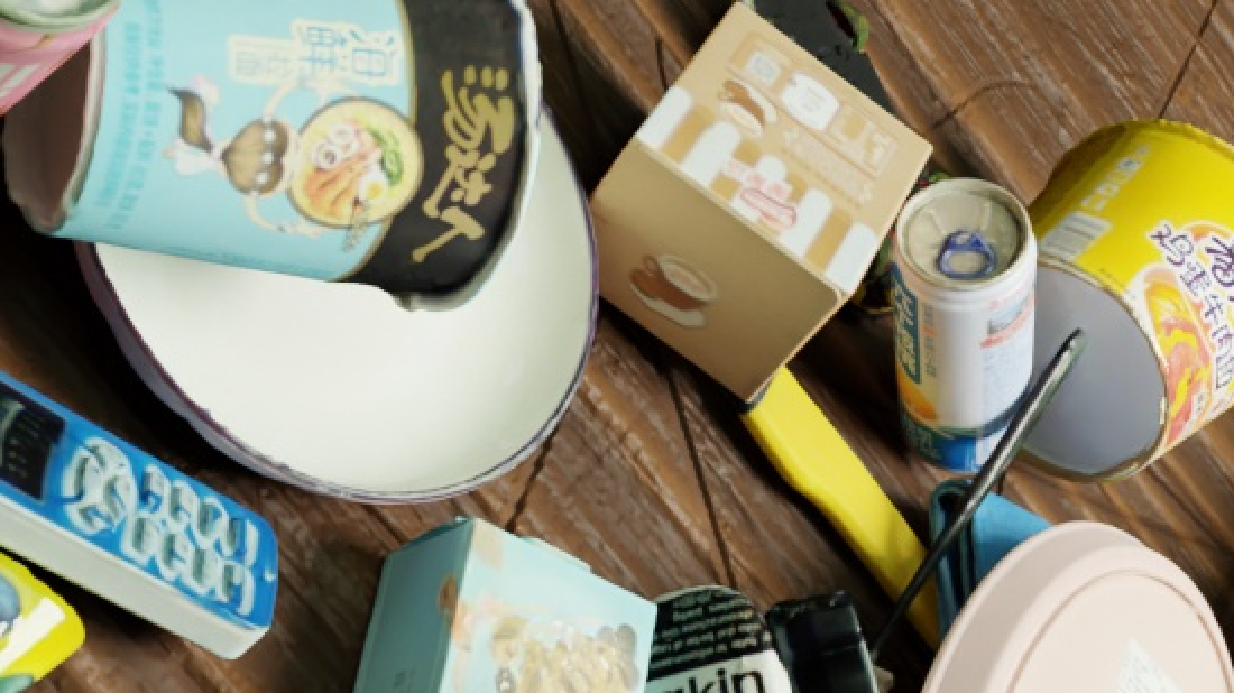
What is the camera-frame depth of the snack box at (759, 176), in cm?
75.4
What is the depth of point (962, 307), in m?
0.766
